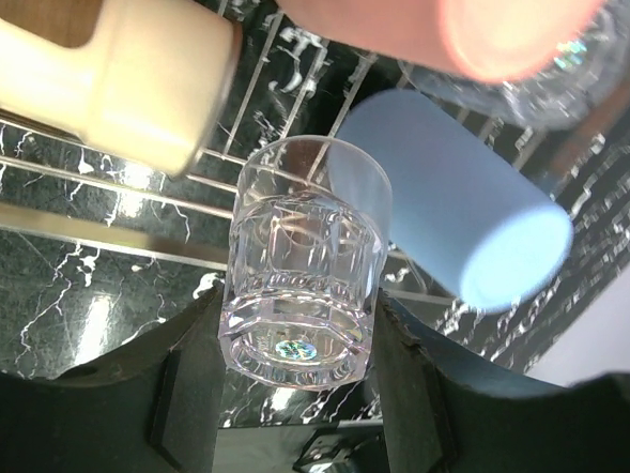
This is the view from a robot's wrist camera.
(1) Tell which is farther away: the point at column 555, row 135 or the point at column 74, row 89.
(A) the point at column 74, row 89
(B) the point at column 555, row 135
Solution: (B)
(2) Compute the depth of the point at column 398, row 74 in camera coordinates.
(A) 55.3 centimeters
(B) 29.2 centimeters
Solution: (B)
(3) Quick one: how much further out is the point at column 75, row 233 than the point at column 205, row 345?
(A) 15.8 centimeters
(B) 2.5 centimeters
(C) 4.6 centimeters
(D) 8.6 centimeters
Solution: (C)
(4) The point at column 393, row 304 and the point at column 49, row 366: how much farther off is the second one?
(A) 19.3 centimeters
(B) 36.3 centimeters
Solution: (A)
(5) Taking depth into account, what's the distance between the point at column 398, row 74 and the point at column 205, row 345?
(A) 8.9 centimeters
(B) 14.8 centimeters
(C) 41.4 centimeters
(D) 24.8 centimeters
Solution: (D)
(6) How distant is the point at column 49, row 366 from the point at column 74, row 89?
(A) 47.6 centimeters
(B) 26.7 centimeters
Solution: (B)
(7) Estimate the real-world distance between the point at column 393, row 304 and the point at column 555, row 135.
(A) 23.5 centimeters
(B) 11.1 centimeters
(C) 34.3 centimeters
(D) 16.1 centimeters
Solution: (C)
